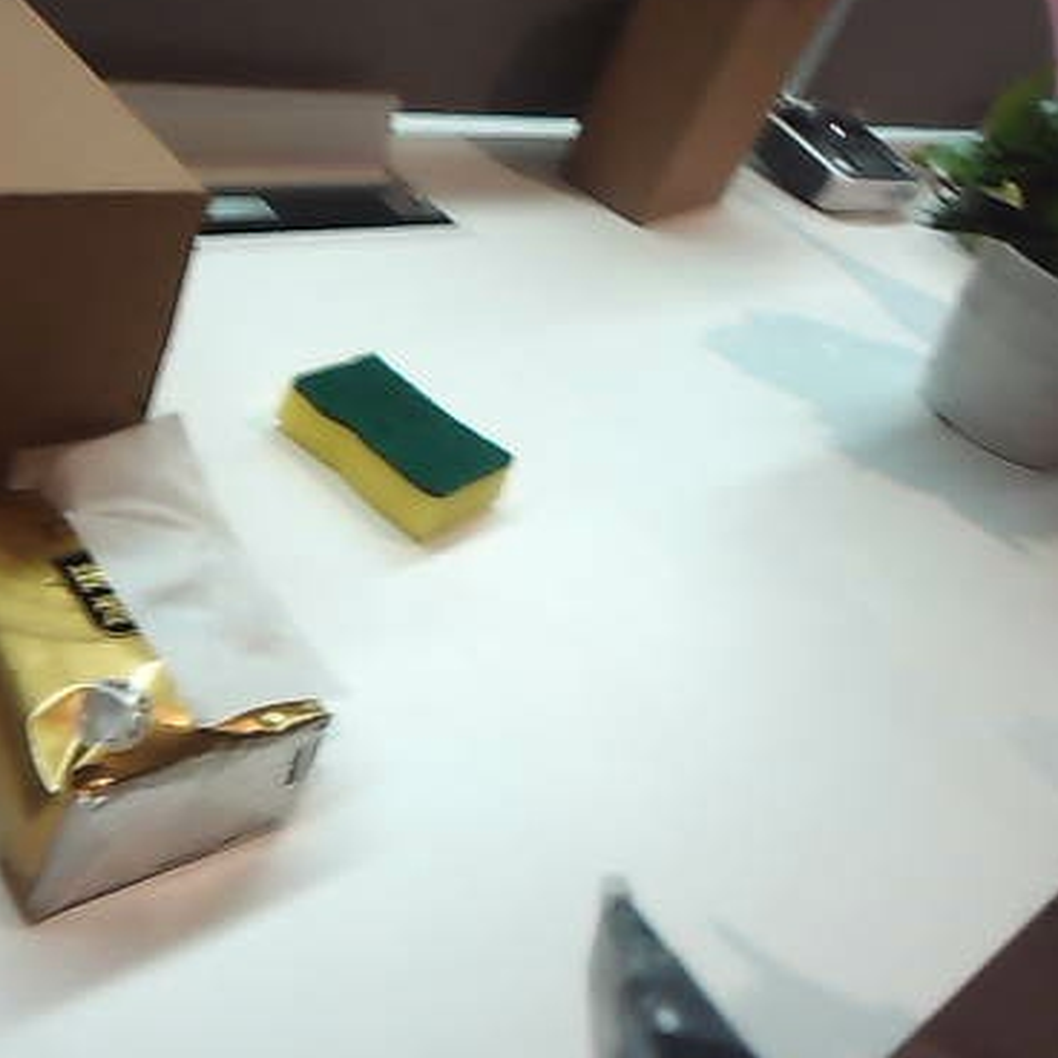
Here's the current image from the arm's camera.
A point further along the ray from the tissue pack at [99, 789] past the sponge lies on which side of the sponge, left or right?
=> right
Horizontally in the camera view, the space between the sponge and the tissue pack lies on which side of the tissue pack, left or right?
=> right
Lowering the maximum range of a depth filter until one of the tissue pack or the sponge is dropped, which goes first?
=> the sponge
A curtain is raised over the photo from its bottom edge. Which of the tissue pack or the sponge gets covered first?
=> the tissue pack
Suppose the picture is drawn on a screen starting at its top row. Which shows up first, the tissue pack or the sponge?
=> the sponge
